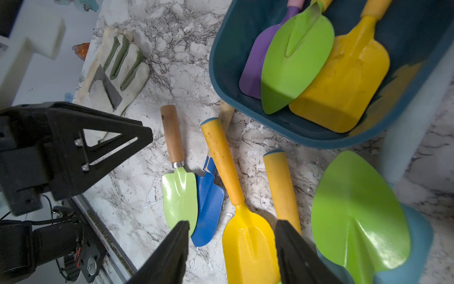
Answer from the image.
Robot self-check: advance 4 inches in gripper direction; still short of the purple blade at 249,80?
Yes
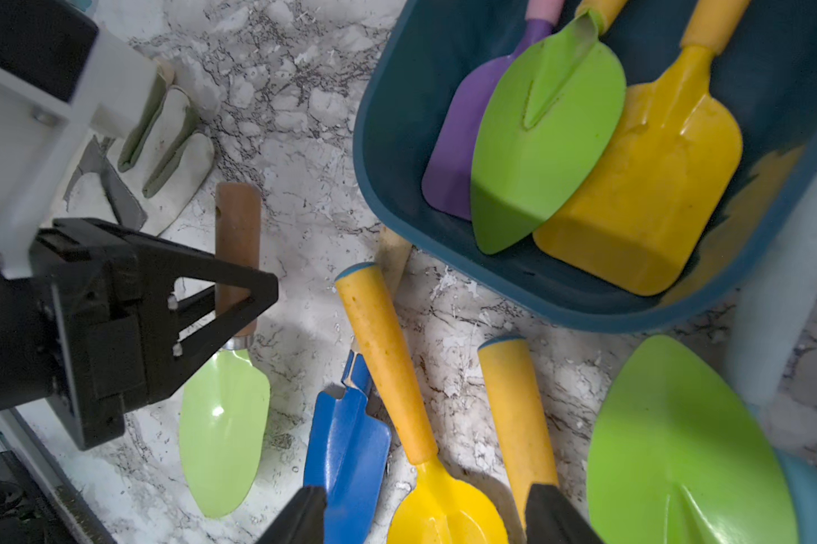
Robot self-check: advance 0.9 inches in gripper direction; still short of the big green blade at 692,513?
Yes
